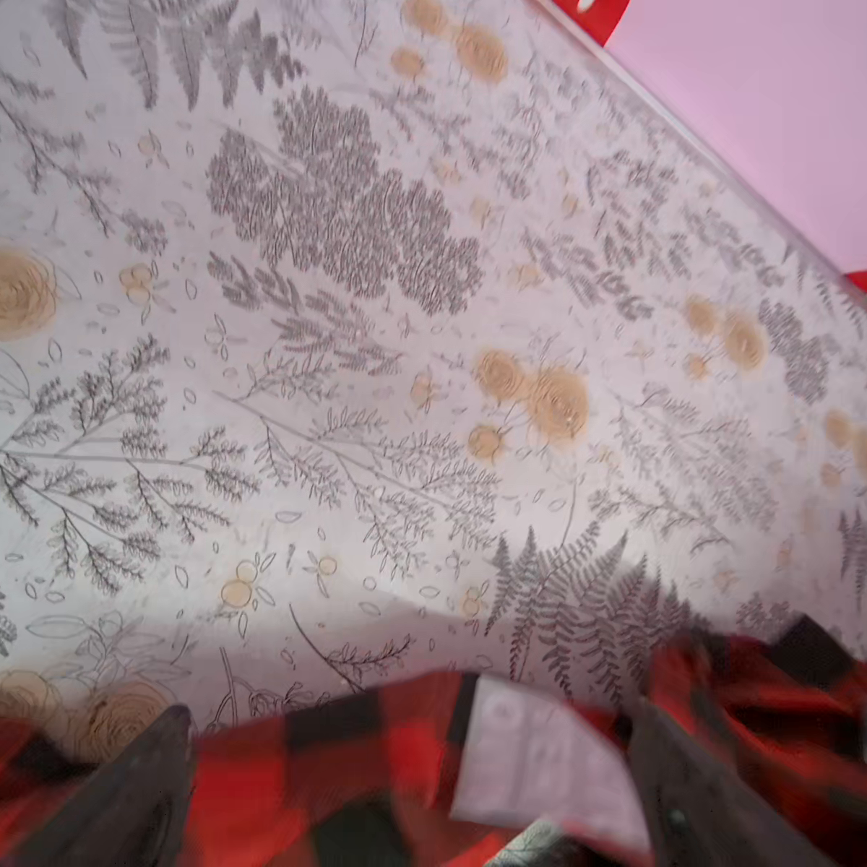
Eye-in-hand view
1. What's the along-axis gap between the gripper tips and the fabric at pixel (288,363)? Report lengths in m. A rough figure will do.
0.17 metres from the fingertips.
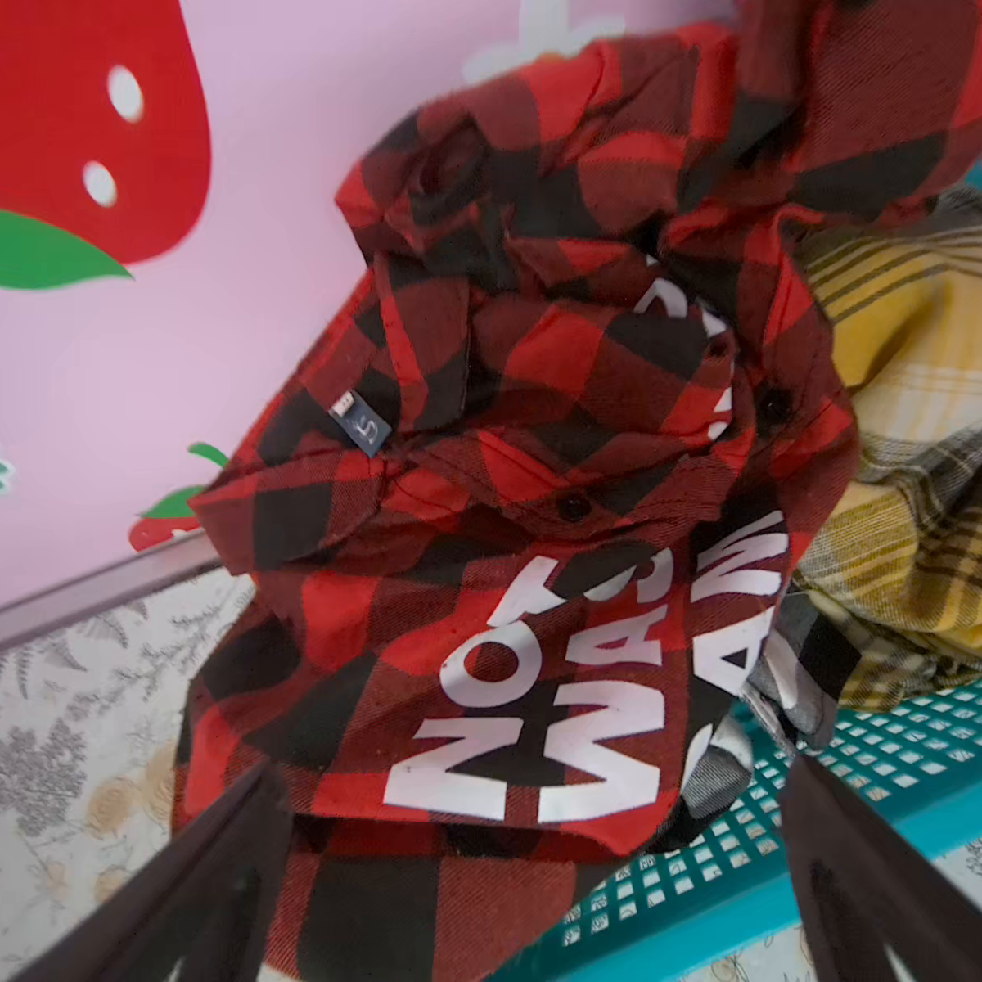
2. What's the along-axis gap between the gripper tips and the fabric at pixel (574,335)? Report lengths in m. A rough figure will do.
0.15 metres from the fingertips.
